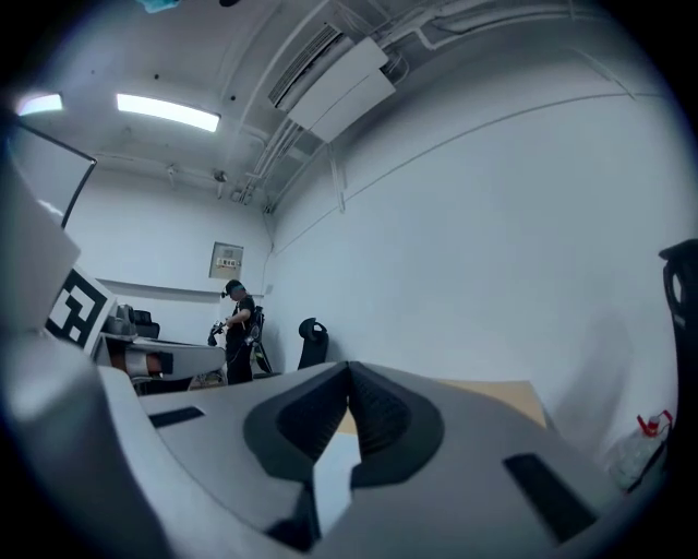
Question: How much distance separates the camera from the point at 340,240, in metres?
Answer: 1.422 m.

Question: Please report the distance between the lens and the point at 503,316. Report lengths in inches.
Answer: 23.2 in.

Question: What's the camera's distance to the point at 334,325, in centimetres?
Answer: 135.6 cm.

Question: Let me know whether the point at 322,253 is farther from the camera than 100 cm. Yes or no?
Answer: Yes.

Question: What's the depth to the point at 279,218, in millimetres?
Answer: 2524 mm.

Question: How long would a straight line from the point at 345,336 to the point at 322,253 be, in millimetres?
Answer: 810 mm.

